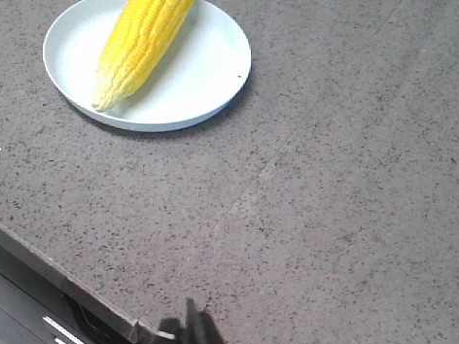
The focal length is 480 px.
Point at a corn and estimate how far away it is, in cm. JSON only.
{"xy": [147, 26], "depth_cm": 39.7}
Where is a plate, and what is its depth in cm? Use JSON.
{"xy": [203, 68], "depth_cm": 44.5}
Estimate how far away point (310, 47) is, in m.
0.479
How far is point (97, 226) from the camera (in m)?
0.349
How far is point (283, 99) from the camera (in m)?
0.435
